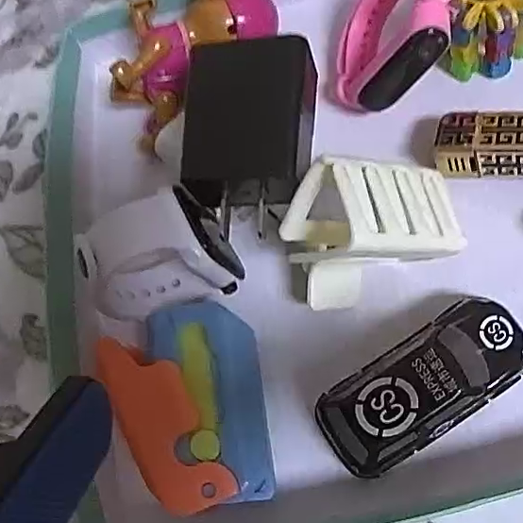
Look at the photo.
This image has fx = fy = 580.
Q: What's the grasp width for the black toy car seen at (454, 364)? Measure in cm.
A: The black toy car seen at (454, 364): about 3.0cm.
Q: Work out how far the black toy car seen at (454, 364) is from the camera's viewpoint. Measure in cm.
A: Maybe 17.0cm.
